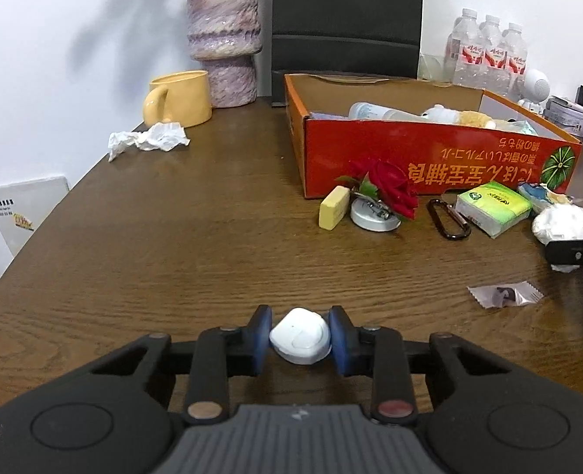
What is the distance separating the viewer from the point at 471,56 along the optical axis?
519mm

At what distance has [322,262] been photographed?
215 mm

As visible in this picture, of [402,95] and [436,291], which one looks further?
[402,95]

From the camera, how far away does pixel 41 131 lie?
636mm

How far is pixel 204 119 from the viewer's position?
47.3 centimetres

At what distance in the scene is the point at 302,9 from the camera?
0.441 metres

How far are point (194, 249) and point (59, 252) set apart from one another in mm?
129

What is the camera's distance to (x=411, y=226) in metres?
0.245

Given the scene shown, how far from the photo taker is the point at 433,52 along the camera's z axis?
22.55 inches

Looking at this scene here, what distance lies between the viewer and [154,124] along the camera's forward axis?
0.403m

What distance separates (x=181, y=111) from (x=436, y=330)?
1.441ft

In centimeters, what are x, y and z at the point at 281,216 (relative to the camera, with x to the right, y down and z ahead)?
(-0.8, -1.6, 25.9)

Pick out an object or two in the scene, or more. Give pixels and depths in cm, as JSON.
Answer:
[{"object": "carabiner", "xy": [449, 220], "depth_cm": 25.2}, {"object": "small white case", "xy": [301, 336], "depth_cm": 13.2}, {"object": "red box", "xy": [434, 161], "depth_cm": 25.8}, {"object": "green tissue pack", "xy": [493, 209], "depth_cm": 22.9}, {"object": "yellow eraser", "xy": [334, 207], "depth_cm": 23.2}]

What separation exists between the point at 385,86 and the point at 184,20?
42.9cm

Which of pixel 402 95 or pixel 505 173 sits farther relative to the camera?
pixel 402 95

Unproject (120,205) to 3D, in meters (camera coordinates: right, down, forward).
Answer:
(-0.164, -0.030, 0.281)

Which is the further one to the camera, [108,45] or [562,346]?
[108,45]

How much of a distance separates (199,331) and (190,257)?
6.7 cm
